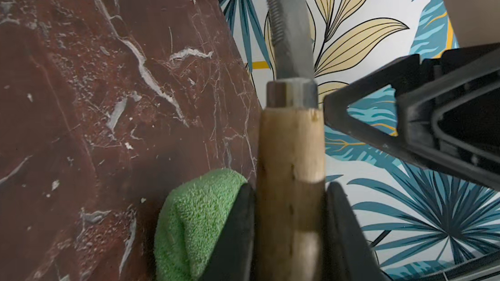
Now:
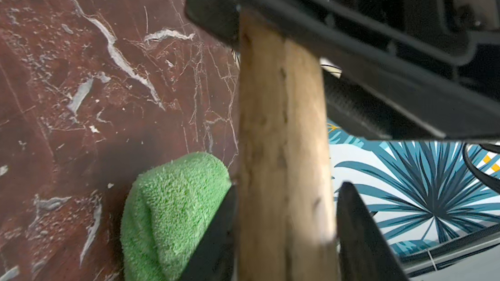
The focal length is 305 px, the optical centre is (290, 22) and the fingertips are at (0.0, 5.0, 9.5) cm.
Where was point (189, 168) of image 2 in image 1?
[216, 184]
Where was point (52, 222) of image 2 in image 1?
[96, 234]
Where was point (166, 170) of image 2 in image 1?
[196, 186]
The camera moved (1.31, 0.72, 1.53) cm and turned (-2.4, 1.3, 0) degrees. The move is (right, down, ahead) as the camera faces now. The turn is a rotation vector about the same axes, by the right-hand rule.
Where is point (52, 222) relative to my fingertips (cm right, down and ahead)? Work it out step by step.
Match in image 1: (96, 234)
Lens distortion: small
Corrected for the turn = (96, 234) rotated by (2.4, -1.3, 0) degrees = (92, 218)
Parallax in x = 92 - 52 = 40 px
Pixels from centre = 92 - 290 = -198 px
Depth = (focal length × move right - pixels from centre × move ahead) / parallax = (305 × 1.31 - (-198) × 1.53) / 40 = (399.55 - (-302.94)) / 40 = 702.49 / 40 = 17.6 cm
Right of the camera ≈ -13.8 cm
Down from the camera ≈ 10.9 cm
Offset = (right, down, depth) - fingertips = (-13.8, 10.9, 17.6) - (0.0, 5.0, 9.5) = (-13.8, 5.9, 8.1) cm
Is that point where the fingertips would close? no
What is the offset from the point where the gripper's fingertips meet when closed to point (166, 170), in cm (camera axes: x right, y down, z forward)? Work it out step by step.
Match in image 1: (196, 186)
Lens distortion: small
Corrected for the turn = (196, 186) rotated by (2.4, -1.3, 0) degrees = (190, 171)
Parallax in x = 190 - 166 = 24 px
Pixels from centre = 190 - 290 = -100 px
Depth = (focal length × move right - pixels from centre × move ahead) / parallax = (305 × 1.31 - (-100) × 1.53) / 24 = (399.55 - (-153)) / 24 = 552.55 / 24 = 23.0 cm
Right of the camera ≈ -9.4 cm
Down from the camera ≈ 10.5 cm
Offset = (right, down, depth) - fingertips = (-9.4, 10.5, 23.0) - (0.0, 5.0, 9.5) = (-9.4, 5.5, 13.5) cm
Is that point where the fingertips would close? no
